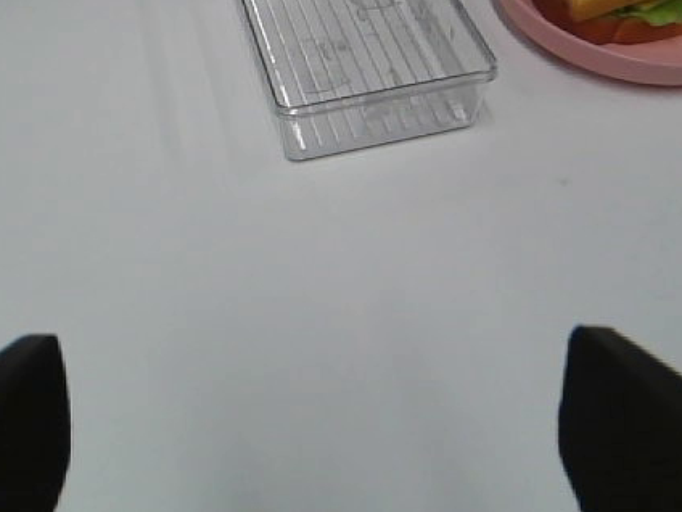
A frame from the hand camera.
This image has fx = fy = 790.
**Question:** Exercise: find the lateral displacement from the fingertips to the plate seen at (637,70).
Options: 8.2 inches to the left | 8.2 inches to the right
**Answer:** 8.2 inches to the right

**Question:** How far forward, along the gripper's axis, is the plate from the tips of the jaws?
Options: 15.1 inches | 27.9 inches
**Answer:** 15.1 inches

